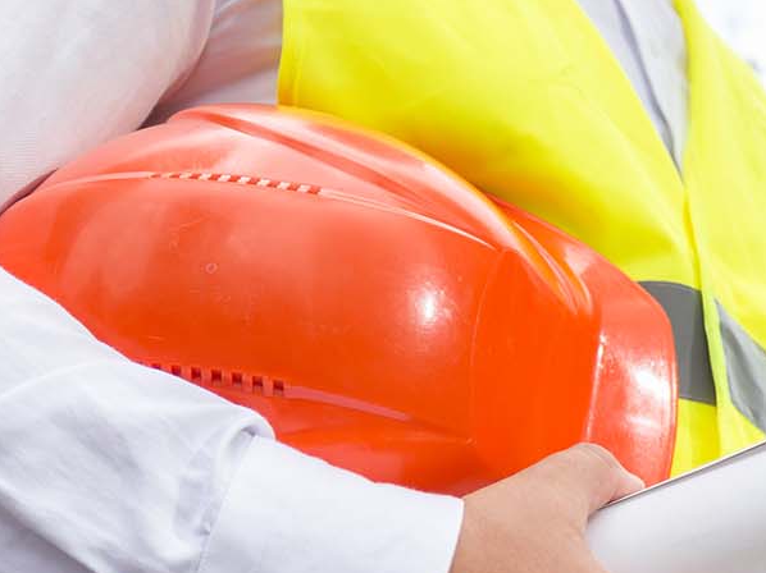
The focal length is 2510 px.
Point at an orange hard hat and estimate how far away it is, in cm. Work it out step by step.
Pixel: (350, 294)
Edge pixels: (33, 191), (673, 404)
Apparent size = √((673 − 33)² + (404 − 191)²) = 675 px
Real size ≈ 27.4 cm
Depth = focal length × real size / apparent size = 2510 × 27.4 / 675 = 101.9 cm
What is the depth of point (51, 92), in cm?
106.7
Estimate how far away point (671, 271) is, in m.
1.197
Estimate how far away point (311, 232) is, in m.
1.011
